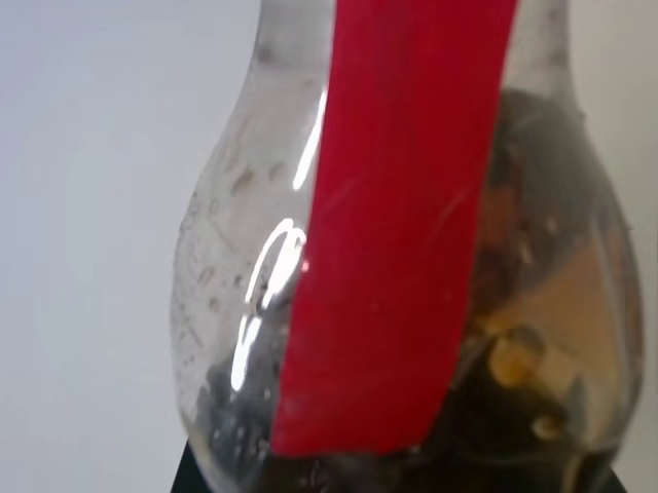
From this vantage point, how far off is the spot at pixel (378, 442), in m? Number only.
0.077

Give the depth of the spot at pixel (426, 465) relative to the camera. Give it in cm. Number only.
6.1

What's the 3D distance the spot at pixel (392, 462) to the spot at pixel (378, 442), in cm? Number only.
1.6

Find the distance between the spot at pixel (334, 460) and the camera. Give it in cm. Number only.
6.3

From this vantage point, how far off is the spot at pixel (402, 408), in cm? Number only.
8.5

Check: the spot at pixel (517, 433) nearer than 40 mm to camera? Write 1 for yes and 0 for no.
0

